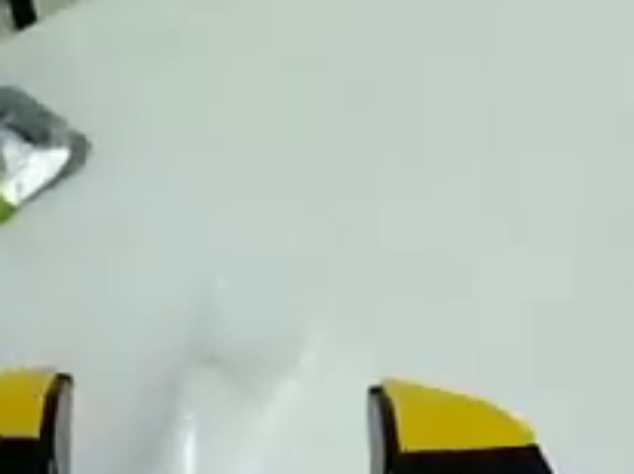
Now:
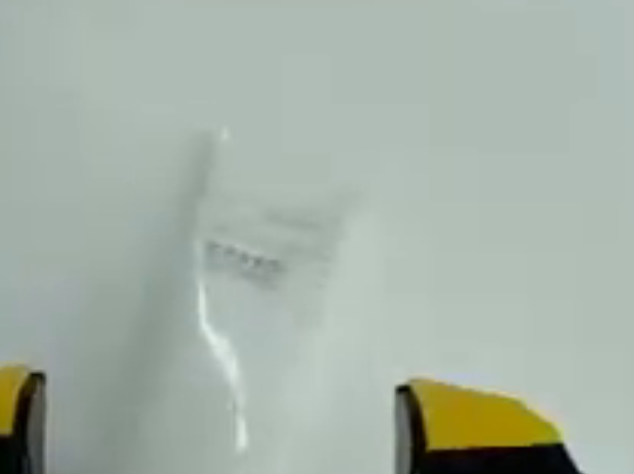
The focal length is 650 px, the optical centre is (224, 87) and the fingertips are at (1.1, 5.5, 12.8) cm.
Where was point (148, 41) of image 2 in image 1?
[184, 224]
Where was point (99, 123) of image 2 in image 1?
[147, 275]
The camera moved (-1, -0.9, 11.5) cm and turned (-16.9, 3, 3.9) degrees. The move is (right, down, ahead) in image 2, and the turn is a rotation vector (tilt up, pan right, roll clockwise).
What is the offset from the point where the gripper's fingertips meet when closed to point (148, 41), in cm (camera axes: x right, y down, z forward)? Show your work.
In image 1: (184, 224)
Lens distortion: small
Without the rotation = (184, 224) rotated by (16.9, -3, -3.9) degrees = (153, 34)
Shift in y = 34 − 41 = -7 px, too small to triangulate
Estimated depth ≈ 23.7 cm
Right of the camera = (x − centre x) × depth / focal length = (148 − 224) × 23.7 / 650 = -2.8 cm
Down from the camera = (y − centre y) × depth / focal length = (41 − 87) × 23.7 / 650 = -1.7 cm
Offset = (right, down, depth) − fingertips = (-2.8, -1.7, 23.7) − (1.1, 5.5, 12.8) = (-3.9, -7.2, 10.9) cm
Between the fingers? no
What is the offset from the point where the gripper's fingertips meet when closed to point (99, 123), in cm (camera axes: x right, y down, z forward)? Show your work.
In image 1: (147, 275)
Lens distortion: too large to triangulate
Estimated depth ≈ 21.9 cm
Right of the camera = (x − centre x) × depth / focal length = (99 − 224) × 21.9 / 650 = -4.2 cm
Down from the camera = (y − centre y) × depth / focal length = (123 − 87) × 21.9 / 650 = 1.2 cm
Offset = (right, down, depth) − fingertips = (-4.2, 1.2, 21.9) − (1.1, 5.5, 12.8) = (-5.3, -4.3, 9.1) cm
Between the fingers? no
